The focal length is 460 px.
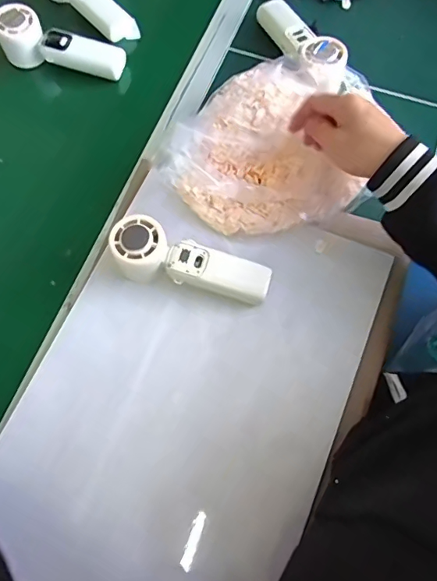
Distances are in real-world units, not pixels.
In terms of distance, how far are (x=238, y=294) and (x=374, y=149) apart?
0.191m

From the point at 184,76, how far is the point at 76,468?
492 mm

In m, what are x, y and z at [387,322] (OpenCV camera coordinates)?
(0.186, 0.036, 0.500)

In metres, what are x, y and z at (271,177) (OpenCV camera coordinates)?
(0.060, -0.129, 0.522)

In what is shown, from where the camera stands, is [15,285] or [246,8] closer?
[15,285]

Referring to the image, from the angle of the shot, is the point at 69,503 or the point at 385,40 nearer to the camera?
the point at 69,503

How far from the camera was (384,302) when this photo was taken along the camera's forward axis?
0.501 metres

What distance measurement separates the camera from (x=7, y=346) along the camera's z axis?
1.623 feet

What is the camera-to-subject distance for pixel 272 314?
1.597ft

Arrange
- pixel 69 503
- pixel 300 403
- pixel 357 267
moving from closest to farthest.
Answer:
1. pixel 69 503
2. pixel 300 403
3. pixel 357 267

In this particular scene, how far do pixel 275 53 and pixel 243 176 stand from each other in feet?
0.656

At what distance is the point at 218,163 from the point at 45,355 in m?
0.283

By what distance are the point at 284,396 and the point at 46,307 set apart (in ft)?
0.913

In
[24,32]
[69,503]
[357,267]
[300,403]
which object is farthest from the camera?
[24,32]

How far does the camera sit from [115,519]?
0.412 meters

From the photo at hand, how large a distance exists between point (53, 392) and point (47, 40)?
17.60 inches

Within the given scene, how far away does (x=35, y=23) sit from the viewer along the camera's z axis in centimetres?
58.7

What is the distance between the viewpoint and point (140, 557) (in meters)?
0.401

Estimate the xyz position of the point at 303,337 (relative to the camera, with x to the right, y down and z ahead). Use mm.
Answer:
(91, 50, 484)

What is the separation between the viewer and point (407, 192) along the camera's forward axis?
1.429ft

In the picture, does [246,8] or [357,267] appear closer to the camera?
[357,267]

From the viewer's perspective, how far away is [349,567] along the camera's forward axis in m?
0.245

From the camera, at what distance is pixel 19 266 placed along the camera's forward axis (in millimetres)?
531
